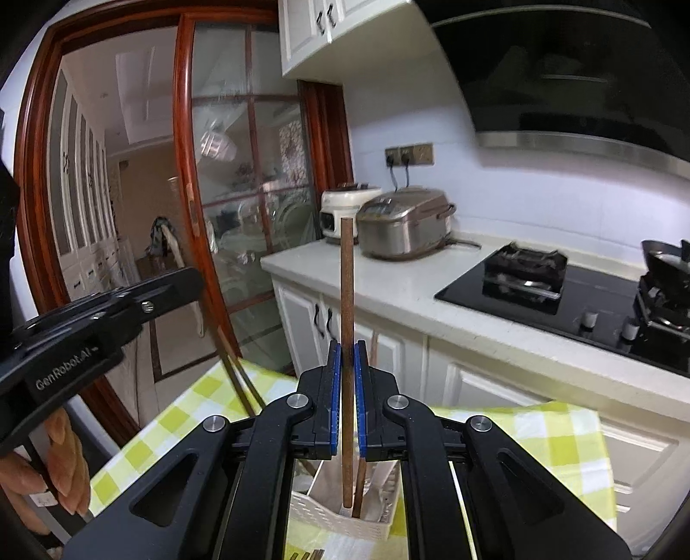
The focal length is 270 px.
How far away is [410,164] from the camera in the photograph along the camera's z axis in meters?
1.05

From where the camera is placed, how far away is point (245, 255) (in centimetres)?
118.7

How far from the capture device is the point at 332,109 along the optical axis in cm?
119.5

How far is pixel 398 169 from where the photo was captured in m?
1.11

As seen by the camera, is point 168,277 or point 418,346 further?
point 418,346

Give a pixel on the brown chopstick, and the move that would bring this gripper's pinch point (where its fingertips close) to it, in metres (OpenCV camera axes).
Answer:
(347, 345), offset (-0.001, -0.009, -0.011)

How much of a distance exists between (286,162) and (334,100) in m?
0.44

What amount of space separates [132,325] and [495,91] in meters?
0.89

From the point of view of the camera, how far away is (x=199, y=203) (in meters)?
0.95

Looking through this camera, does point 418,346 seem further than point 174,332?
No

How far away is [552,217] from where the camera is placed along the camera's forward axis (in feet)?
2.24

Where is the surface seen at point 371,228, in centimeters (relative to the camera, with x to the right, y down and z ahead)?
(7.7, -17.6, 82.5)

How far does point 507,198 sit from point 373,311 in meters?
0.66

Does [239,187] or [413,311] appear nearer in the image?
[413,311]

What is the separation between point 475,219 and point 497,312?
22.96 inches

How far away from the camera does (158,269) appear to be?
425.8 centimetres

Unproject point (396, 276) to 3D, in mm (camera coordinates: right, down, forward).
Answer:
(135, -23, 715)

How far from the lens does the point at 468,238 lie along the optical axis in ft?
3.10
